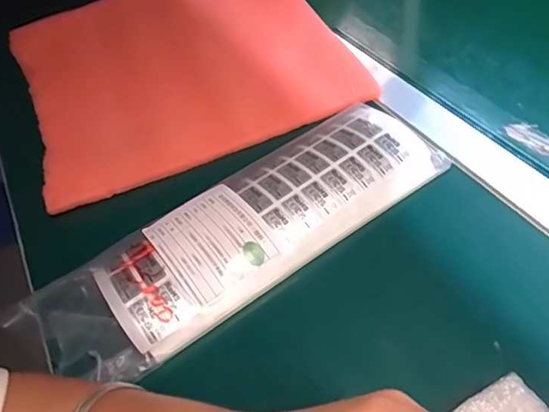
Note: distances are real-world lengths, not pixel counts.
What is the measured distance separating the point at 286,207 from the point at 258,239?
1.37 inches

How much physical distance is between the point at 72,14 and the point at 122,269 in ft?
1.55

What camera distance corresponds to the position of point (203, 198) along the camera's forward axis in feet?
1.34

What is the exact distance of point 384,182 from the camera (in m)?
0.40

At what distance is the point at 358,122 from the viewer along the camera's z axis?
0.43 meters

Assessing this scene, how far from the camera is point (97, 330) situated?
36.1 centimetres

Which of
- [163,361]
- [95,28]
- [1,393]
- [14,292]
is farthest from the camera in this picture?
[14,292]

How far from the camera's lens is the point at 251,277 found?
361 mm

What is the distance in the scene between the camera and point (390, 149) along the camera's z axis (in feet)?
1.33

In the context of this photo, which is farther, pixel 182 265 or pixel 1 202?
pixel 1 202

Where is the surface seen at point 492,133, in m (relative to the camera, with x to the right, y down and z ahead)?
(0.190, -0.063, 0.435)

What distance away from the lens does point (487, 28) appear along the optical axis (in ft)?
3.53

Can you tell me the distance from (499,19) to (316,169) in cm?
86.6

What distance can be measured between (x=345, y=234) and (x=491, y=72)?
0.25 meters

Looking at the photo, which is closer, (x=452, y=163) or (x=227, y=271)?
(x=227, y=271)

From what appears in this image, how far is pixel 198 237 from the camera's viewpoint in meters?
0.37

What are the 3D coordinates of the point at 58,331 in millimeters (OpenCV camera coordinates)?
(-155, 91, 365)

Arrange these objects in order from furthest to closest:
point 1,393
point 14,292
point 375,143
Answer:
point 14,292 → point 375,143 → point 1,393

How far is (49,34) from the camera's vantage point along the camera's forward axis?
0.68 meters

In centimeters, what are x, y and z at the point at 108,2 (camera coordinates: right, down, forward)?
(-23.1, -28.2, 70.5)

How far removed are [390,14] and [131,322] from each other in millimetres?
1075

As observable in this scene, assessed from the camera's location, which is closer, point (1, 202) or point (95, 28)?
point (95, 28)

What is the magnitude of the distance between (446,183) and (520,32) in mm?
798
